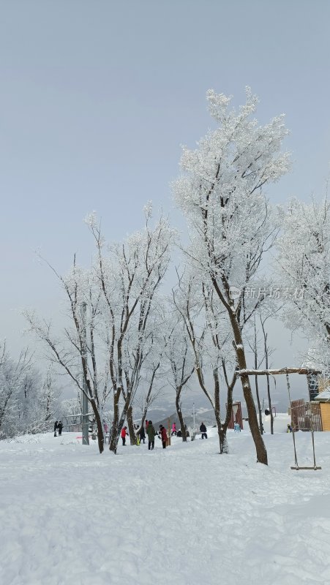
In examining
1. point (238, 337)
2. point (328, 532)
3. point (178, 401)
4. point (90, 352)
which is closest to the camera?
point (328, 532)

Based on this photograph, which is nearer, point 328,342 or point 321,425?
point 328,342

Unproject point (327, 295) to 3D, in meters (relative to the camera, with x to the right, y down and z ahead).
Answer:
(6.57, 0.13, 15.93)

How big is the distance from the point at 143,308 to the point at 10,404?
2829 cm

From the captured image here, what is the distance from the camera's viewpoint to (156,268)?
19703mm

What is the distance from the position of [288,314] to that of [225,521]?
11.7 meters

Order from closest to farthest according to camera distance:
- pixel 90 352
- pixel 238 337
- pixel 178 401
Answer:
pixel 238 337
pixel 90 352
pixel 178 401

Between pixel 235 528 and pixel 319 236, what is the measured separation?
1318cm

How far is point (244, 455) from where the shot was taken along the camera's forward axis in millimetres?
15805

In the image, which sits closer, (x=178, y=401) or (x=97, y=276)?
(x=97, y=276)

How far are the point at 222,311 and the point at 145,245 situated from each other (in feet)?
16.7

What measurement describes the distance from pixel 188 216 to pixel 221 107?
4.48m

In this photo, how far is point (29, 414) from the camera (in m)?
48.3

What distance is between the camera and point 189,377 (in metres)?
27.5

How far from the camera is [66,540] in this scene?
18.6 feet

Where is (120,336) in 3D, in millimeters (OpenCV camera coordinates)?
(-2076, 2025, 18312)

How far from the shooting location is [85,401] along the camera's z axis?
69.6 ft

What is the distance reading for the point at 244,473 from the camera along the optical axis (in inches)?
468

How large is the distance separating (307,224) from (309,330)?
4.64 m

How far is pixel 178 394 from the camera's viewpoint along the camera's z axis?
27.8 m

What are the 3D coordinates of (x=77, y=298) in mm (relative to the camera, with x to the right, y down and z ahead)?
(-4262, 302, 19109)

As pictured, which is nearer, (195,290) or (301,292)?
(301,292)

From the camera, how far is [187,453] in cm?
1859
